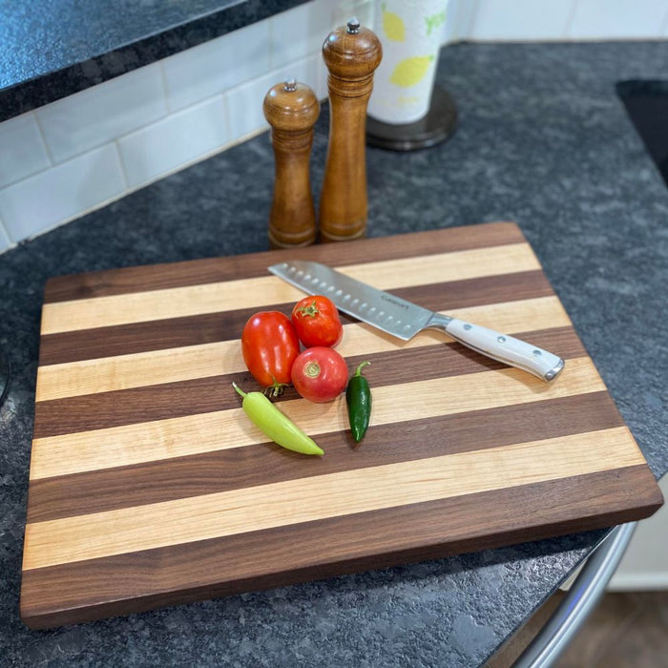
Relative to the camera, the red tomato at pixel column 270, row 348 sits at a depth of 95.9 centimeters.
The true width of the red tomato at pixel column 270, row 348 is 5.2 centimeters.
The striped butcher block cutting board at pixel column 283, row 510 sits 90.1 centimeters from the camera.
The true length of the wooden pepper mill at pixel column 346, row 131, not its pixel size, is 21.8 centimeters.
